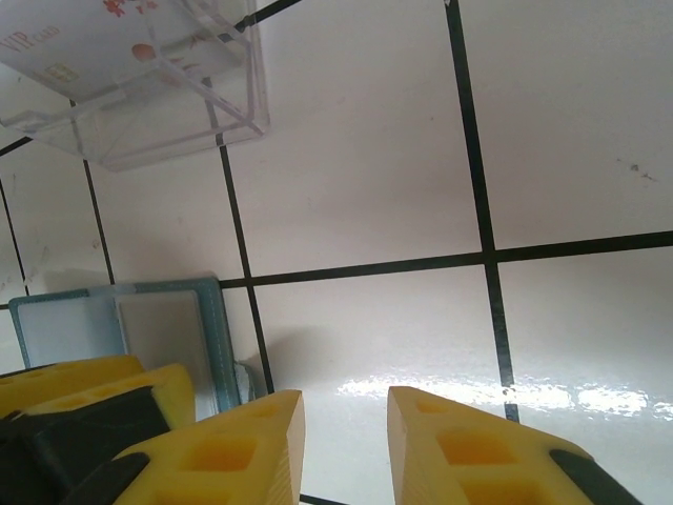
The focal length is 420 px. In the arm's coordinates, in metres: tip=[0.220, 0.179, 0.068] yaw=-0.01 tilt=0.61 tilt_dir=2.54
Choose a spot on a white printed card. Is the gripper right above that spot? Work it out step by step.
White printed card: at (95, 42)
Spot straight below the gripper: (429, 335)
Error right in the image: about -0.113 m
Error up in the image: about 0.106 m
Image right, in the arm's axes = (cos(yaw), sin(yaw)) = (cos(-0.01), sin(-0.01)) = (1.000, -0.010)
Image up, in the arm's axes = (-sin(yaw), cos(yaw)) = (0.010, 1.000)
Move = error right * image right + error up * image up = -0.113 * (1.000, -0.010) + 0.106 * (0.010, 1.000) = (-0.112, 0.107) m
Target = tip + move = (0.220, 0.179) + (-0.112, 0.107) = (0.108, 0.286) m
Distance to move = sqrt((-0.112)^2 + 0.107^2) = 0.155 m
Lined up (within 0.02 m)? 0.155 >= 0.02, so no
